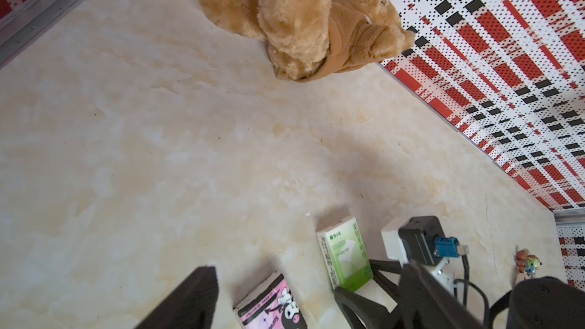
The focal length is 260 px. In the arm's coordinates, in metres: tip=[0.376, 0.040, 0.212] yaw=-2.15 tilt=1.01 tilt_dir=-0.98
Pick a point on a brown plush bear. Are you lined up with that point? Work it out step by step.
Brown plush bear: at (300, 35)
Where the gripper would land if lowered straight down: (199, 266)
Offset right in the picture: about 0.030 m
Offset up in the picture: about 0.176 m
Picture right, in the arm's axes = (cos(yaw), sin(yaw)) = (cos(-2.15), sin(-2.15)) = (-0.547, -0.837)
Picture up, in the arm's axes = (-sin(yaw), cos(yaw)) = (0.837, -0.547)
Move = offset right * picture right + offset up * picture up = 0.030 * (-0.547, -0.837) + 0.176 * (0.837, -0.547) = (0.131, -0.121) m
New position = tip + move = (0.376, 0.040) + (0.131, -0.121) = (0.507, -0.081) m
Distance to move = sqrt(0.131^2 + (-0.121)^2) = 0.178 m
Lined up (within 0.02 m)? 0.178 >= 0.02, so no
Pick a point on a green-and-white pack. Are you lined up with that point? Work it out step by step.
Green-and-white pack: at (340, 239)
Where the gripper would land if lowered straight down: (199, 266)
Offset right in the picture: about 0.154 m
Offset up in the picture: about 0.026 m
Picture right, in the arm's axes = (cos(yaw), sin(yaw)) = (cos(-2.15), sin(-2.15)) = (-0.547, -0.837)
Picture up, in the arm's axes = (-sin(yaw), cos(yaw)) = (0.837, -0.547)
Move = offset right * picture right + offset up * picture up = 0.154 * (-0.547, -0.837) + 0.026 * (0.837, -0.547) = (-0.062, -0.143) m
New position = tip + move = (0.376, 0.040) + (-0.062, -0.143) = (0.314, -0.103) m
Distance to move = sqrt((-0.062)^2 + (-0.143)^2) = 0.156 m
Lined up (within 0.02 m)? 0.156 >= 0.02, so no
